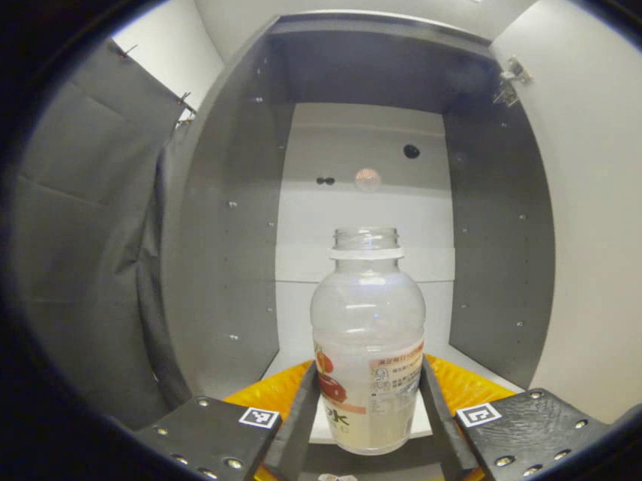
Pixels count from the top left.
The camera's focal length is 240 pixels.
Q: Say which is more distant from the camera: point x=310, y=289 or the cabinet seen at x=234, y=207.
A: Point x=310, y=289 is the more distant one.
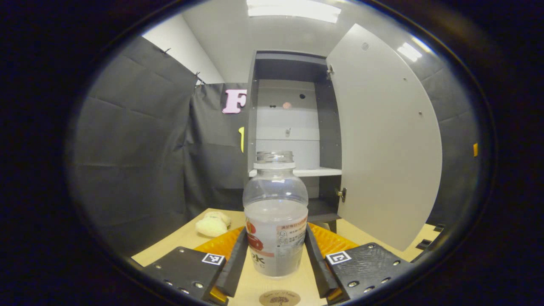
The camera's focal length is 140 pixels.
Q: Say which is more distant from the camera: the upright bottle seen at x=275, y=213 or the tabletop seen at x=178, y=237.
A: The tabletop is the more distant one.
